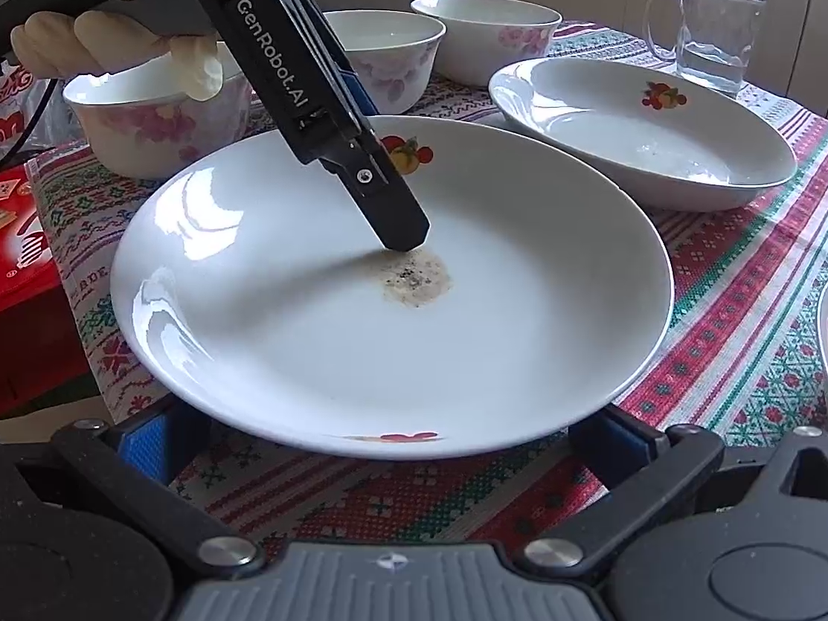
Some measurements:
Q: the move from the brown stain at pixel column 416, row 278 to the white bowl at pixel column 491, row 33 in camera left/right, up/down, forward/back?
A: Right: 5.5 cm; up: 15.3 cm; forward: 15.0 cm.
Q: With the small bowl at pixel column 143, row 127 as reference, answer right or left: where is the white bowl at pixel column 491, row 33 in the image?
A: Right.
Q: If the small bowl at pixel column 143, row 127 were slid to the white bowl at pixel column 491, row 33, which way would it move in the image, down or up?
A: Up.
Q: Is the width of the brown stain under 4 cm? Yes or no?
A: Yes.
